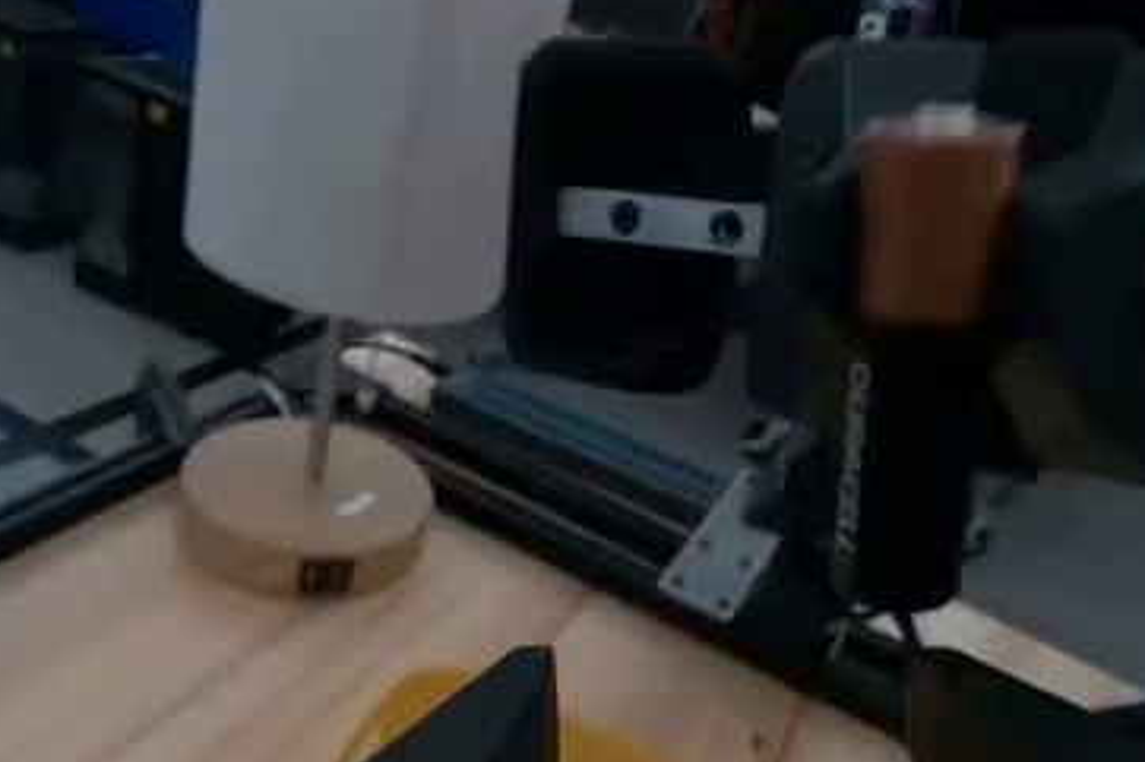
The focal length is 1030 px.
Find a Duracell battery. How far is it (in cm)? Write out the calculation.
Position in the image: (937, 156)
Opposite edges: (839, 348), (986, 366)
Size in pixels = sqrt((986 - 839)^2 + (366 - 348)^2) = 148 px
Actual size: about 1.4 cm
Depth = focal length * actual size / size in pixels = 1030 * 1.4 / 148 = 9.7 cm
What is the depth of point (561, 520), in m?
0.662
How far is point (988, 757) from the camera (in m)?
0.087
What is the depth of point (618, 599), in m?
0.636
